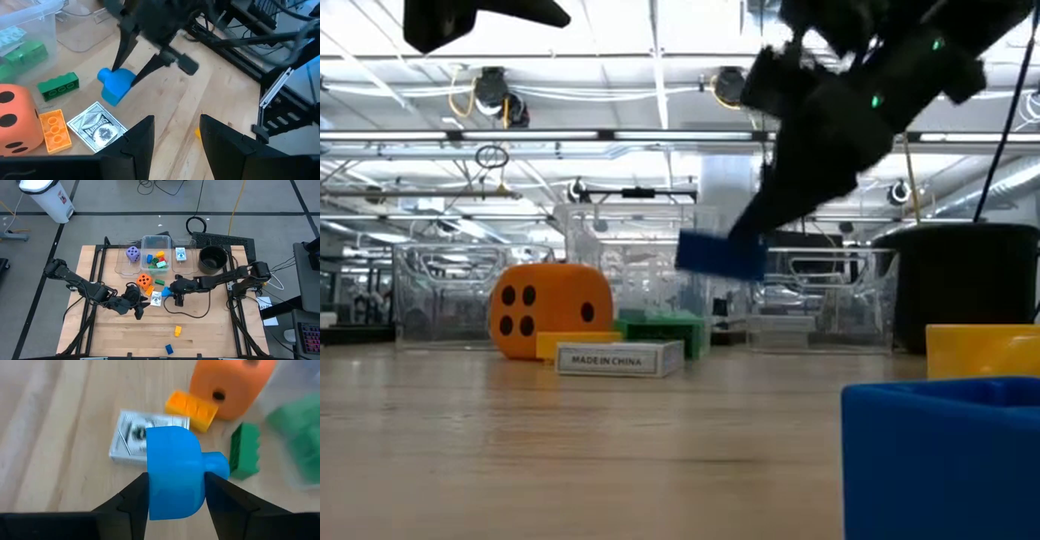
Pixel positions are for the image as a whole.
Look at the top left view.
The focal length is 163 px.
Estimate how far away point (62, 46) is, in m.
0.36
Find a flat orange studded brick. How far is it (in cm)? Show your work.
Pixel: (53, 129)
Opposite edges: (50, 111), (60, 151)
Apparent size = √((60 - 50)² + (151 - 111)²) = 41 px
Real size ≈ 6.7 cm
Depth = focal length × real size / apparent size = 163 × 6.7 / 41 = 26.6 cm
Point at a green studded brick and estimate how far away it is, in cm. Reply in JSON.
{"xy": [59, 84], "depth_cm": 28.6}
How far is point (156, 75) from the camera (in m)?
0.42
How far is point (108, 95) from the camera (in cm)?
26.4
